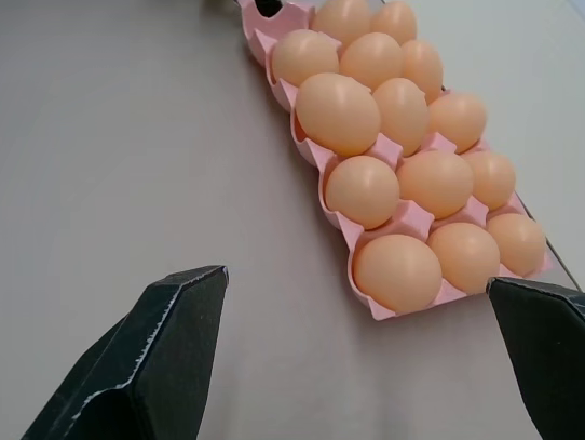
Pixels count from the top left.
<question>Estimate the egg @ [397, 271]'s real width, not how big it looks in the image. Measure in mm. No need to be exact. Number only.</question>
<answer>42</answer>
